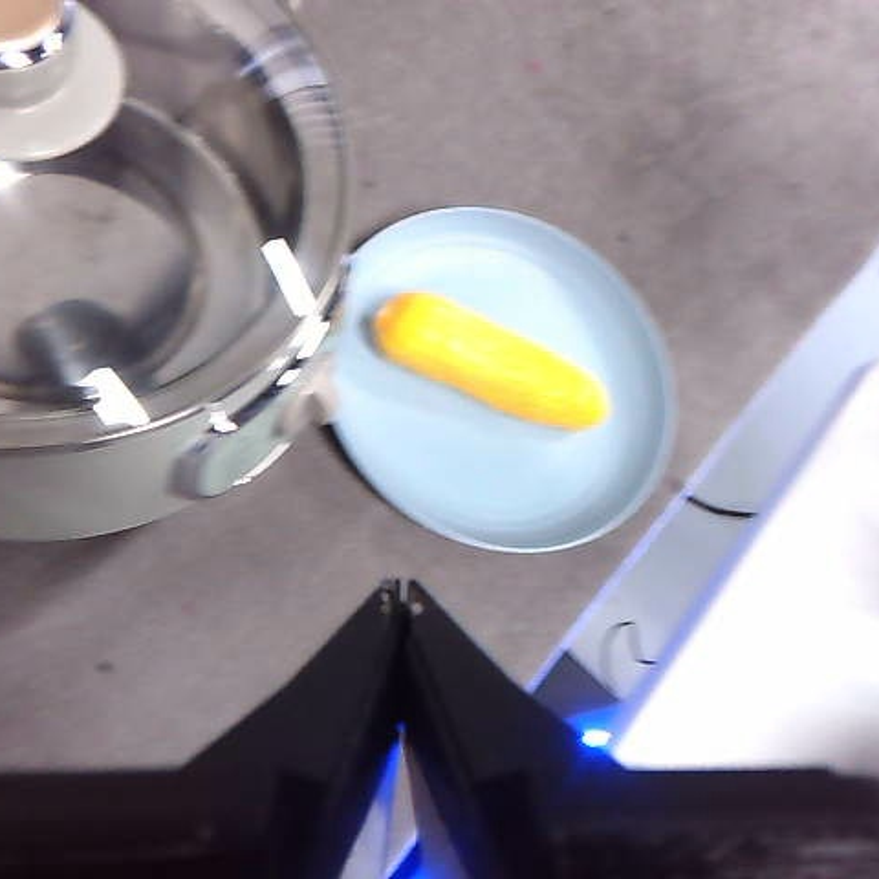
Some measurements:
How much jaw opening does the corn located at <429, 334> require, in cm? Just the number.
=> 3.9
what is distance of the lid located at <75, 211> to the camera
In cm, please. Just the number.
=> 38.6
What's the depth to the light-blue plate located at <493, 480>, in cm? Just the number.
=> 43.8
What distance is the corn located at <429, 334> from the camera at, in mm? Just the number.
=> 421
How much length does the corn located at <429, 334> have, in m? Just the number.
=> 0.133
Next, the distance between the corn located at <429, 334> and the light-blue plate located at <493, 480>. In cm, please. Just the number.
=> 8.5
